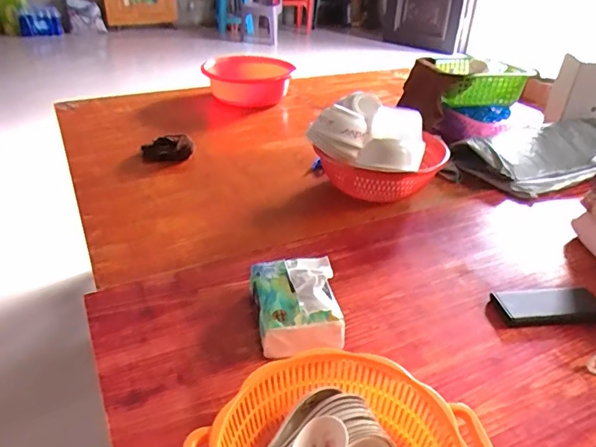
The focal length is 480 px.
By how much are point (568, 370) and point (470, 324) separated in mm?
125

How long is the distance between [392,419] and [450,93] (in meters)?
0.873

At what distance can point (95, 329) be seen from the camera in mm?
640

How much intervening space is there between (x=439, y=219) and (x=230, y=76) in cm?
89.9

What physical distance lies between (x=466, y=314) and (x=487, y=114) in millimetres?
736

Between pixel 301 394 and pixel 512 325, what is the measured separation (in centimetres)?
32.3

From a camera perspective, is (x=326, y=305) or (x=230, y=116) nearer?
(x=326, y=305)

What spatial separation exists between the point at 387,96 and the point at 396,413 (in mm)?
1263

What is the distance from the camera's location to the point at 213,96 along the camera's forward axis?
1470 millimetres

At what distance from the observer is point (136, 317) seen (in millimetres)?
666

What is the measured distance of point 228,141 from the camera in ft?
3.926

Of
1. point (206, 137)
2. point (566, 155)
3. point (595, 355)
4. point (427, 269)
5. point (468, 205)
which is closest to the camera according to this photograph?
point (595, 355)

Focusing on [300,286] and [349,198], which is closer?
[300,286]

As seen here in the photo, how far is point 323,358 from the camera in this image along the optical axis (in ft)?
1.660

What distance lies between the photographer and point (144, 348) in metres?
0.614

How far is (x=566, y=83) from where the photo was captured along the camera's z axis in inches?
50.74

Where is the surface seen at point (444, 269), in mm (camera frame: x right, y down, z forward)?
(235, 73, 772)

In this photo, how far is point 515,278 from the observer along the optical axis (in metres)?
0.746

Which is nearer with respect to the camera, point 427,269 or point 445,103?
point 427,269

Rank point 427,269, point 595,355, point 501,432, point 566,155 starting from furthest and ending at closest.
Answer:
point 566,155 → point 427,269 → point 595,355 → point 501,432

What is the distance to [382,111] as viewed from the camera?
0.925 metres

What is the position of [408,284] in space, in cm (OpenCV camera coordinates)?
(16.8, 9.3, 73.2)

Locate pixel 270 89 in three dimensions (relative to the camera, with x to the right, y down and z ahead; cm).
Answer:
(-8.2, -40.1, 143.9)
